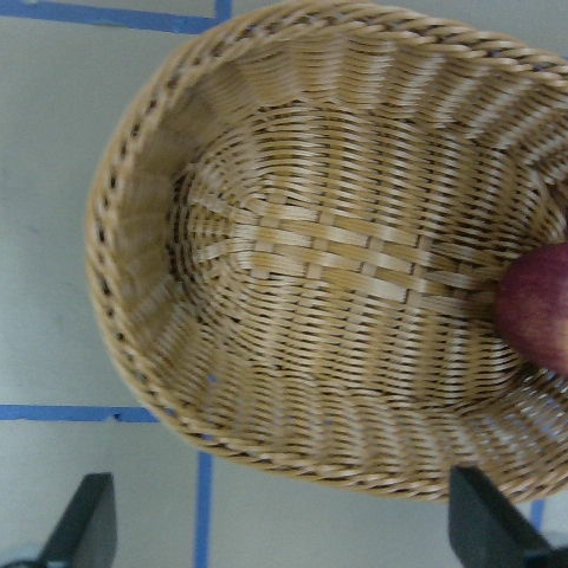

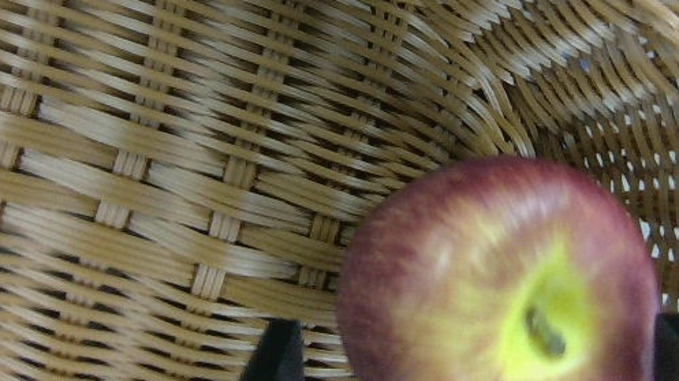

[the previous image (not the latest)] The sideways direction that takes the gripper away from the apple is left.
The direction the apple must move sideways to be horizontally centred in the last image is left.
